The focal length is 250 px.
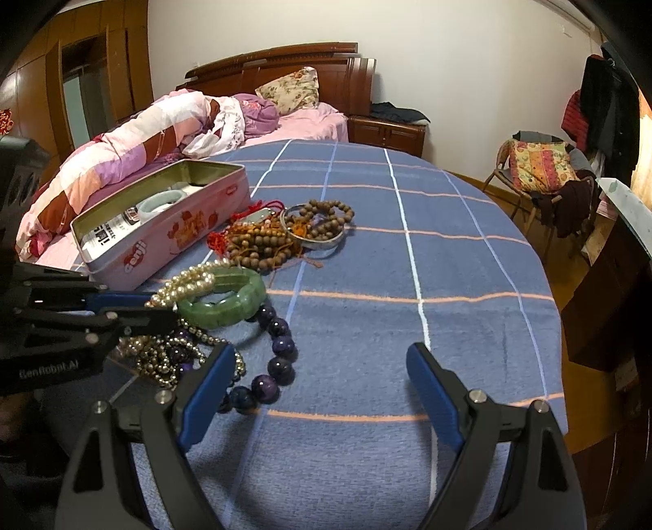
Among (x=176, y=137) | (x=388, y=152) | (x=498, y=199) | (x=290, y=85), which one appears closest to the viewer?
(x=388, y=152)

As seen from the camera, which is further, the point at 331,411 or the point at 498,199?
the point at 498,199

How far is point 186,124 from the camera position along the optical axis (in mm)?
827

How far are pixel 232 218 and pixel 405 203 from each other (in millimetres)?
195

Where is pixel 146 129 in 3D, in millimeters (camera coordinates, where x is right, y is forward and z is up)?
(-692, 693, 600)

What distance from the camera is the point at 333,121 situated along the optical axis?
52.87 inches

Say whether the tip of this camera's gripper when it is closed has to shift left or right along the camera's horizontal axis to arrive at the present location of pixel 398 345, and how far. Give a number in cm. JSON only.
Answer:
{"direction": "right", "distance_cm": 4.9}

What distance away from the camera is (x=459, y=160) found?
1652mm

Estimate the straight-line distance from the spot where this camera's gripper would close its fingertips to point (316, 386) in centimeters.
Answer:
2.4

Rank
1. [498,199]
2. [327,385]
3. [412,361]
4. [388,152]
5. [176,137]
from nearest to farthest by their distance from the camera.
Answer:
[412,361], [327,385], [388,152], [176,137], [498,199]

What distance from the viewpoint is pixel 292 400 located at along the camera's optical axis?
126 millimetres

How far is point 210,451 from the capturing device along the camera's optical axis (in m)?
0.100

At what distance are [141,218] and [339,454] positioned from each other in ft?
1.042

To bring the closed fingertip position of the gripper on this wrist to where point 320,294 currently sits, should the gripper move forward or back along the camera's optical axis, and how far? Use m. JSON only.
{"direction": "forward", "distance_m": 0.054}

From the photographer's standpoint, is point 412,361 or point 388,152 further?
point 388,152

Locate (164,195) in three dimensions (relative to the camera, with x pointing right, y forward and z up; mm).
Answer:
(-215, 287, 116)

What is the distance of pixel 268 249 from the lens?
0.208m

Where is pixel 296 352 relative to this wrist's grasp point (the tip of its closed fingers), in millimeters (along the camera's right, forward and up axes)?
(-14, 20, -9)

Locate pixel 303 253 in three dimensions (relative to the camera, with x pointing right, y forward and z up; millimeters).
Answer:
(-13, 216, 22)

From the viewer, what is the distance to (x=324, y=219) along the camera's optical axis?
0.760ft

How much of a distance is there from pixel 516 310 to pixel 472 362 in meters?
0.069

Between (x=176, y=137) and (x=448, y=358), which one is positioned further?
(x=176, y=137)

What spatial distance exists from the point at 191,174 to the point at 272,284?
0.262 metres

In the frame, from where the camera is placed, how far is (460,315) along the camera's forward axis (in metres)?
0.158

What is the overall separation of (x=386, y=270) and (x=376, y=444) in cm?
13.4

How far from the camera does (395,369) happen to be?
13.5cm

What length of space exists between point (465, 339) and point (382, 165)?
0.999ft
